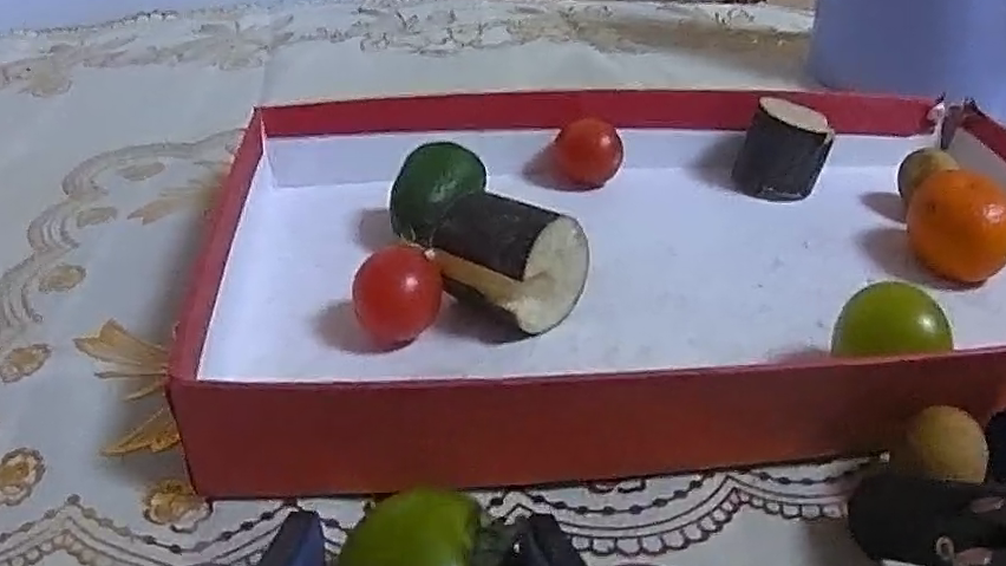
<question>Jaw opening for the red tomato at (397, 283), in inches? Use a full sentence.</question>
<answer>A gripper closing on the red tomato at (397, 283) needs an opening of about 1.1 inches.</answer>
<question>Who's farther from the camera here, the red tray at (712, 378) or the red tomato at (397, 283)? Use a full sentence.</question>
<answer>Looking at the red tray at (712, 378) and the red tomato at (397, 283), the one further back is the red tomato.</answer>
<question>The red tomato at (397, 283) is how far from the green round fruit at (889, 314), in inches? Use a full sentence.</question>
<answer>The vector from the green round fruit at (889, 314) to the red tomato at (397, 283) has a length of 5.4 inches.</answer>
